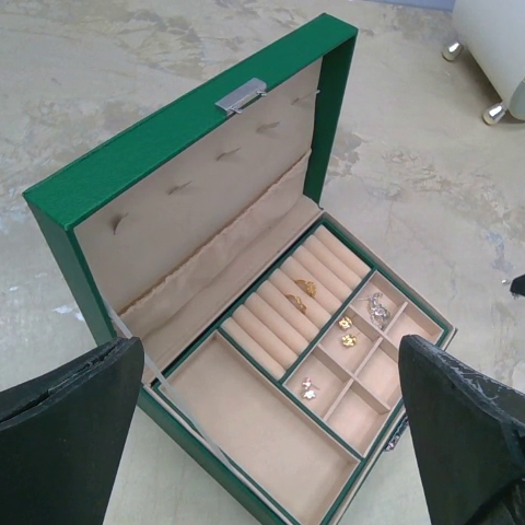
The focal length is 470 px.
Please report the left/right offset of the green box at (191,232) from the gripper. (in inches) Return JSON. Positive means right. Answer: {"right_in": -2.3}
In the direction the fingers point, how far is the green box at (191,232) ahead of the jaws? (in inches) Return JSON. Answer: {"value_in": 5.7}
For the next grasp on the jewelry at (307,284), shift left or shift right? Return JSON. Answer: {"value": "right"}
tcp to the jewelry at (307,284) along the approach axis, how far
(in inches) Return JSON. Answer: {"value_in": 7.0}
